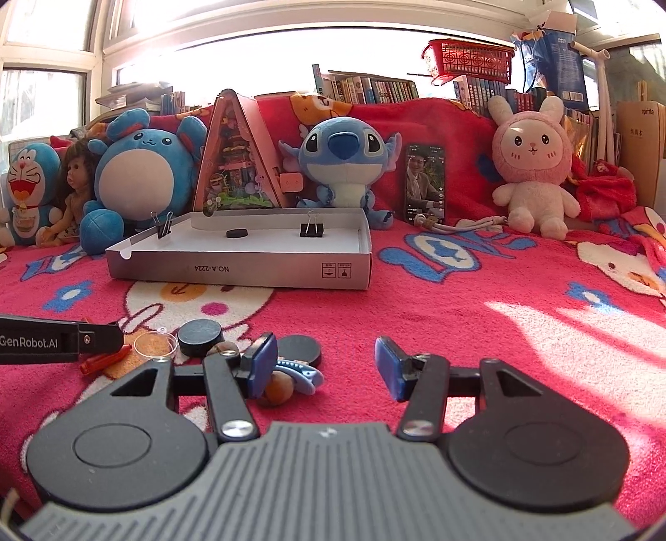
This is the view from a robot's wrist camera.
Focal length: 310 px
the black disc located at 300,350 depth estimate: 20 cm
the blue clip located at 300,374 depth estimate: 16 cm
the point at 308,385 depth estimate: 16 cm
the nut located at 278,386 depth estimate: 16 cm
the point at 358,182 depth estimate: 49 cm
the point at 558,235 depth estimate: 42 cm
